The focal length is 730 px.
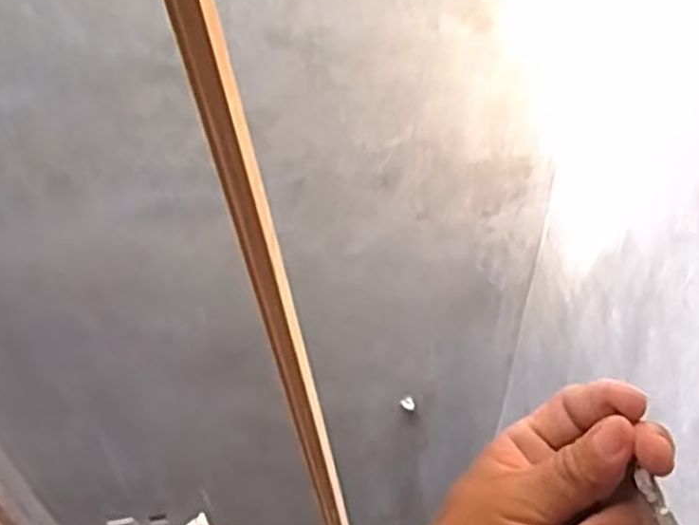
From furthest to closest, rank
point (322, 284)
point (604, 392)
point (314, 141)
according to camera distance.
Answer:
1. point (322, 284)
2. point (314, 141)
3. point (604, 392)

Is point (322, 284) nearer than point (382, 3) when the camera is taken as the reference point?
No

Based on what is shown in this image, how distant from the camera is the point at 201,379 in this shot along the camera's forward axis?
2.02m

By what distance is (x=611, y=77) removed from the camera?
1.24m

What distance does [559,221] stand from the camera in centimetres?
155.2

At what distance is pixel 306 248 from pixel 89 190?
1.442 ft

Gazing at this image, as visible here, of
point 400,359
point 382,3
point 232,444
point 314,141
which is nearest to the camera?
point 382,3

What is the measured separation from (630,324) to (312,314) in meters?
0.83

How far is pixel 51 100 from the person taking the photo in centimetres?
133.3

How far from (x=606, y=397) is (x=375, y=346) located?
5.394 feet

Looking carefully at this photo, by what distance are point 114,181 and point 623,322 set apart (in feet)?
3.25

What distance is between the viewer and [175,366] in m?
1.97

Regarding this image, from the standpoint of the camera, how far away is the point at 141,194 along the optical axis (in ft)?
4.94

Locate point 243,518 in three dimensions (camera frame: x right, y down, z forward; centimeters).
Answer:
(-32.4, 81.0, 247.7)

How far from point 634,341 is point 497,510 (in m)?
0.95

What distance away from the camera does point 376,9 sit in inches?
47.13

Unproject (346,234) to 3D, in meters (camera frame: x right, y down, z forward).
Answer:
(-0.002, -0.064, 1.611)

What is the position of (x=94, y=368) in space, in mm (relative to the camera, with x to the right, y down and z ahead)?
(-618, 256, 1943)

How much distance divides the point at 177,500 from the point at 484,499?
2.33 meters

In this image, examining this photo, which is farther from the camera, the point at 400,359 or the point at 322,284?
the point at 400,359

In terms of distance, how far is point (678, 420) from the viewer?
980 millimetres

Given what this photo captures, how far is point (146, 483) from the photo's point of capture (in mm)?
2347

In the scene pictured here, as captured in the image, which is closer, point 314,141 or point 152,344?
point 314,141
